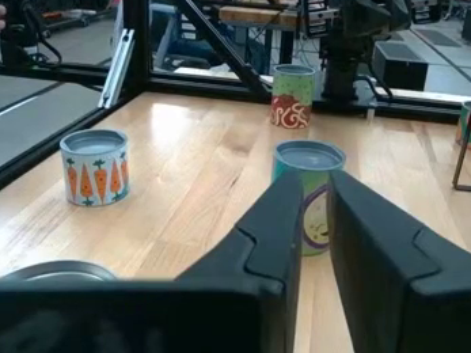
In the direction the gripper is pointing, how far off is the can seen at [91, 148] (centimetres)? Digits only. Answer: 30.5
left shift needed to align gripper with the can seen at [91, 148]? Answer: Yes.
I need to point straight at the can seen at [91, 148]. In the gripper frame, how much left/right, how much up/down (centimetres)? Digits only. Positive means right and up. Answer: -19.6, -12.5
